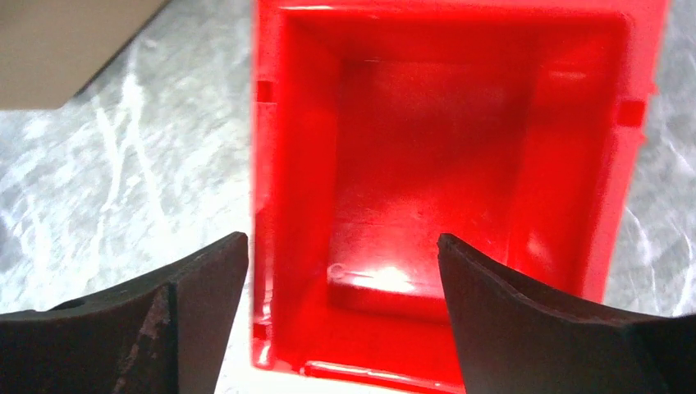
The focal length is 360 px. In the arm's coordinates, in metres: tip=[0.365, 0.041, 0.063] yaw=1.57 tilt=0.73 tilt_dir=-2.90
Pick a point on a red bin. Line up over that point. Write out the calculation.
Red bin: at (451, 111)
Going straight down, the gripper lands at: (364, 213)
Offset right in the picture ≈ 0.045 m
Offset up in the picture ≈ 0.056 m
Picture right, in the arm's axes = (cos(yaw), sin(yaw)) = (cos(1.57), sin(1.57)) = (0.001, 1.000)
Picture up, in the arm's axes = (-sin(yaw), cos(yaw)) = (-1.000, 0.001)
Move = offset right × picture right + offset up × picture up = 0.045 × (0.001, 1.000) + 0.056 × (-1.000, 0.001) = (-0.056, 0.045) m
Target = tip + move = (0.365, 0.041) + (-0.056, 0.045) = (0.309, 0.086) m
Length of the move = √((-0.056)² + 0.045²) = 0.072 m
Lined up to begin with (within 0.02 m)? 0.072 ≥ 0.02, so no
